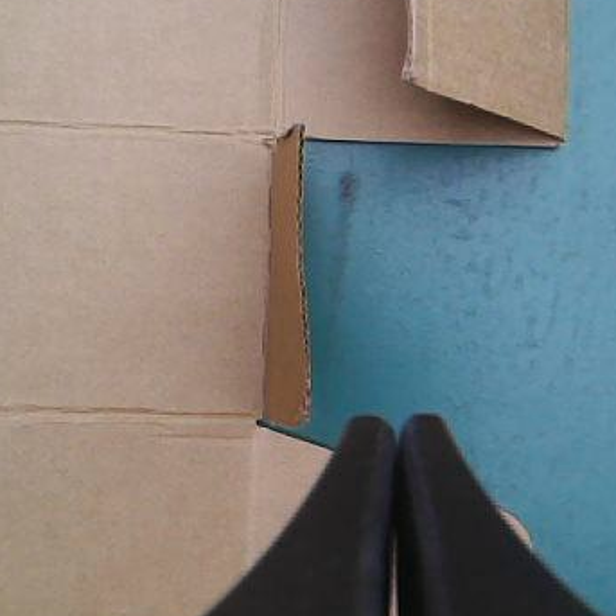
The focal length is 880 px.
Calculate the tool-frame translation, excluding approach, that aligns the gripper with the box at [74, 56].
Left by 11.1 cm, up by 2.5 cm.

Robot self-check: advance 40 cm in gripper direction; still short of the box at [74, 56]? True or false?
False.

